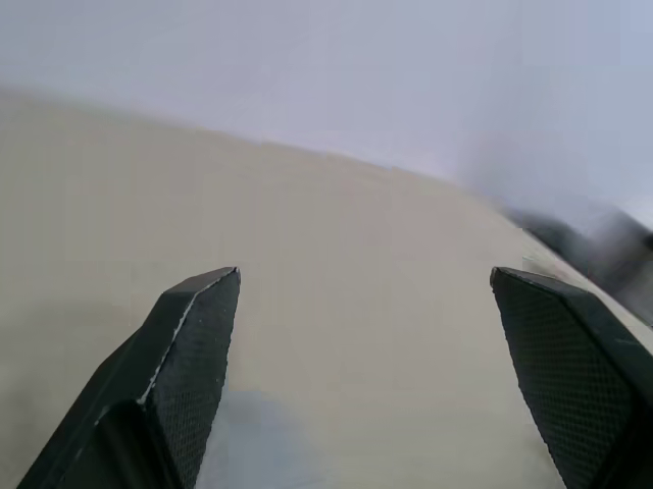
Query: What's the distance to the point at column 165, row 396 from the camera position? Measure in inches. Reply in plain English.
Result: Looking through the camera, the point at column 165, row 396 is about 2.4 in away.
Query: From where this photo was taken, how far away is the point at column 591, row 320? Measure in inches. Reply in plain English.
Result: The point at column 591, row 320 sits 2.7 in from the camera.
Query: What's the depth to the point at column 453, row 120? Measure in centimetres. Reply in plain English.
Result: The depth of the point at column 453, row 120 is 82.4 cm.
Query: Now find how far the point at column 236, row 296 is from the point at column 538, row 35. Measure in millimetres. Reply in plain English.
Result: The point at column 538, row 35 and the point at column 236, row 296 are 924 mm apart.
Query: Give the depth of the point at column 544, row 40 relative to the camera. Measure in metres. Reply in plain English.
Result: Looking through the camera, the point at column 544, row 40 is about 0.795 m away.
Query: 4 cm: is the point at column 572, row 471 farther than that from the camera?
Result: Yes.
